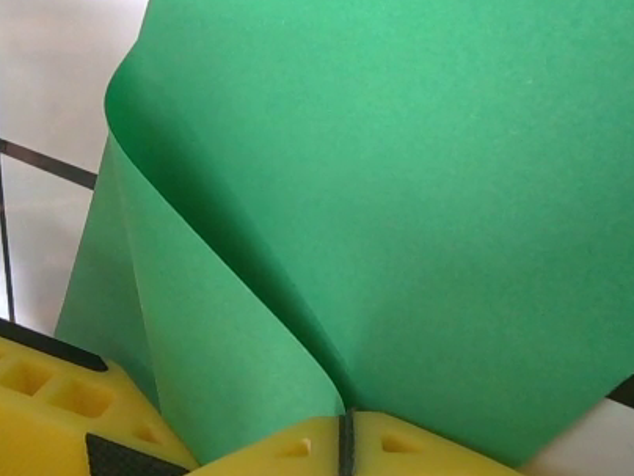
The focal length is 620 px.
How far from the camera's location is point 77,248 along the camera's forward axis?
147mm

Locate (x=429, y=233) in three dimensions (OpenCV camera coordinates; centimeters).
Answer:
(1.4, -0.1, 7.8)

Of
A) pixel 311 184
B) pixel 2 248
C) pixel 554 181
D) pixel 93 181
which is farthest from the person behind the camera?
pixel 2 248

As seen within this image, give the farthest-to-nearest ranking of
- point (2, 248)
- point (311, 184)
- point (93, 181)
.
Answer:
1. point (2, 248)
2. point (93, 181)
3. point (311, 184)

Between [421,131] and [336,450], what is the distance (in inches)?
1.62

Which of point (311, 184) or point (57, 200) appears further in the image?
point (57, 200)

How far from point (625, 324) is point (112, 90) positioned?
97mm

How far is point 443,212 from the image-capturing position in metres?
0.076

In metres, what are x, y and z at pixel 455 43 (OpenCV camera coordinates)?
(0.016, -0.023, 0.071)

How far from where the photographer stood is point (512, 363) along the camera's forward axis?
0.075m

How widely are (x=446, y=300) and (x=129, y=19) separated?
8.0cm

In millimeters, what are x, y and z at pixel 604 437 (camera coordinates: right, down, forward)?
(33, 23, 70)

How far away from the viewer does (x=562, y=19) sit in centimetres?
6.3

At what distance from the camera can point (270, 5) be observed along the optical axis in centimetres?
9.0

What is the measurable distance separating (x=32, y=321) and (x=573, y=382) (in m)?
0.151

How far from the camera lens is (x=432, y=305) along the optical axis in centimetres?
8.0

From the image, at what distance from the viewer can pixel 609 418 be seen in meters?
0.069

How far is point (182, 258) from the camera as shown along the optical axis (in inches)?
4.28

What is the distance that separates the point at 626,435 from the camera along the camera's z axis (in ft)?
0.224

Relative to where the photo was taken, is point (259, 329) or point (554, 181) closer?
point (554, 181)
